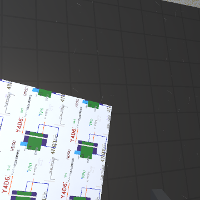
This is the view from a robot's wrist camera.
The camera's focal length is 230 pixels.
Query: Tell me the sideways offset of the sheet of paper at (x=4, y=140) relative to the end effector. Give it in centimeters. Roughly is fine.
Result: I'd say 12 centimeters left.
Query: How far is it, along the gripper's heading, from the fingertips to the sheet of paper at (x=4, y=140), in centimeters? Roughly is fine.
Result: About 23 centimeters along the axis.
